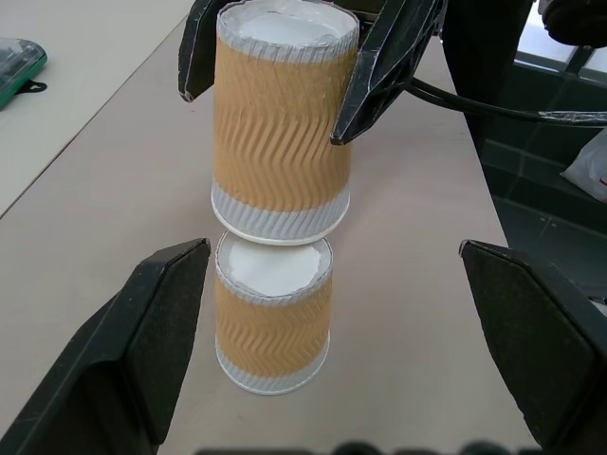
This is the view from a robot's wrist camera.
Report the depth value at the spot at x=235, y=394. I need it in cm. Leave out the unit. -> 20.1
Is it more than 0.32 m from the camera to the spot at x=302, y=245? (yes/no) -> No.
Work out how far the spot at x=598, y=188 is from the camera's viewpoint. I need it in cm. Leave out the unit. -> 111.9
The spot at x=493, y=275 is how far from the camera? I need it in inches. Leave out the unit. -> 3.4
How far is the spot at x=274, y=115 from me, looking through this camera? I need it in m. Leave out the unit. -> 0.122
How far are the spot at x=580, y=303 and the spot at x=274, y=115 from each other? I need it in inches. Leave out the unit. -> 3.8
